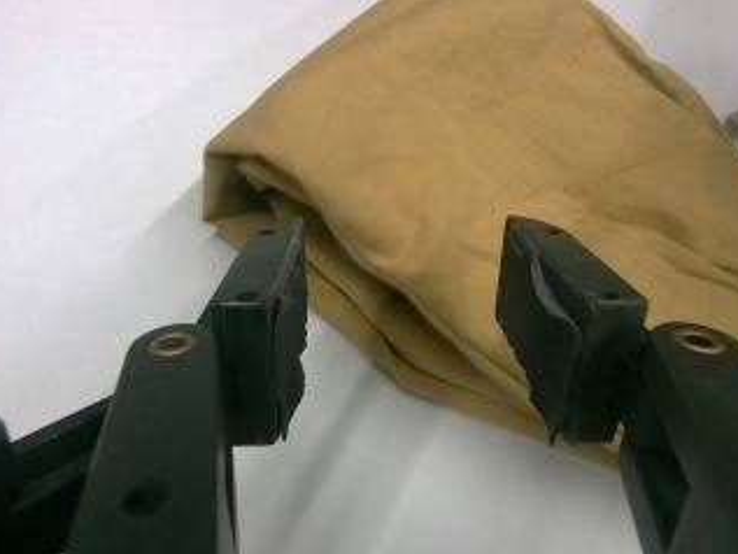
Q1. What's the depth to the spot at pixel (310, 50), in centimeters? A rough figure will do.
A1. The camera is 21 centimeters from the spot at pixel (310, 50).

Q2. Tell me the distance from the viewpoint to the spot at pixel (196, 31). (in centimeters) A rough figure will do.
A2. Looks like 20 centimeters.

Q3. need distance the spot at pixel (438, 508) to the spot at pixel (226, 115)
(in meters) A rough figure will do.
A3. roughly 0.15 meters

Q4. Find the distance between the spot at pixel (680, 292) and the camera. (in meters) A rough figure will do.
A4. The depth is 0.18 meters.

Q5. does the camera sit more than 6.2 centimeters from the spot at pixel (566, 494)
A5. Yes.

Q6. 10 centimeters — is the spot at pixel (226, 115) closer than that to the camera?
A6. No.

